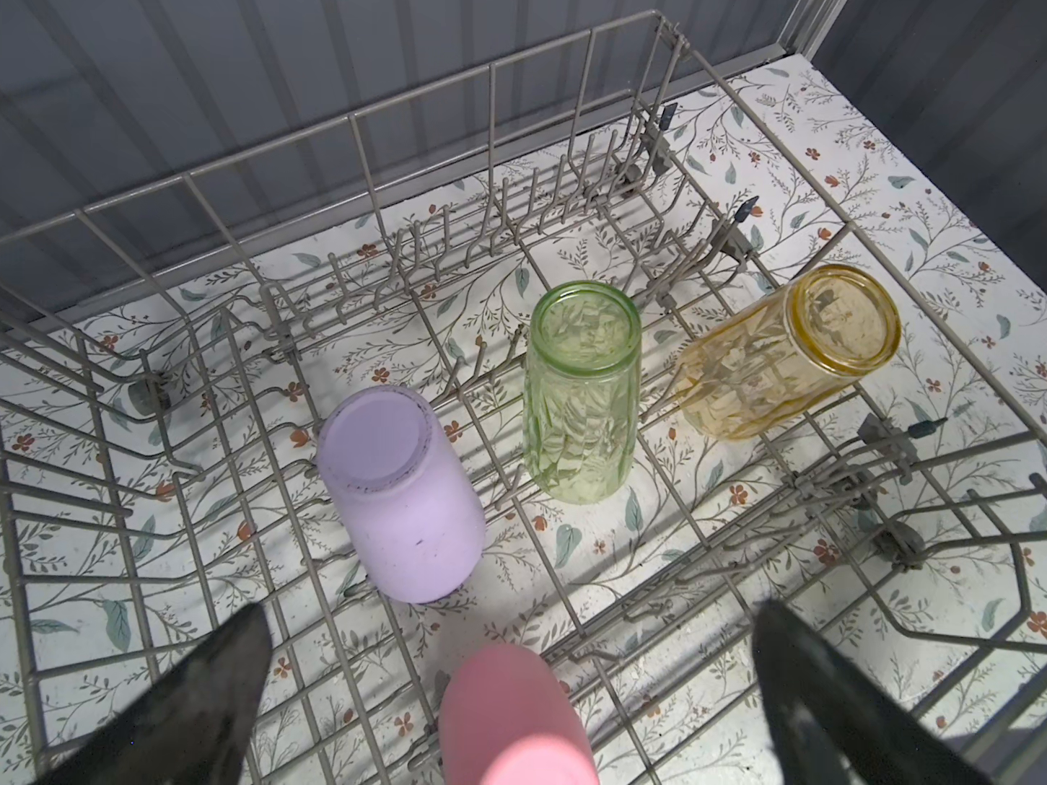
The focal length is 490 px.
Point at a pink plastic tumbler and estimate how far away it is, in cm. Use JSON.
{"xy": [512, 738], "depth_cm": 21.7}
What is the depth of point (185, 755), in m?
0.072
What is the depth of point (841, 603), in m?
0.371
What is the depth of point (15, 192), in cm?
36.9
